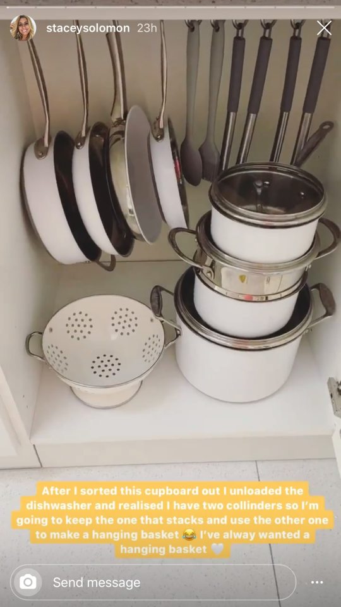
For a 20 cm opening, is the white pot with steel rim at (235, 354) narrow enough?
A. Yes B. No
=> B. No
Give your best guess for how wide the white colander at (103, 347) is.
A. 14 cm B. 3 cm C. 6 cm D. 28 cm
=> D. 28 cm
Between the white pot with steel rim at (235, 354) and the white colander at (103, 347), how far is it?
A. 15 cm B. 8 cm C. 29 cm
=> C. 29 cm
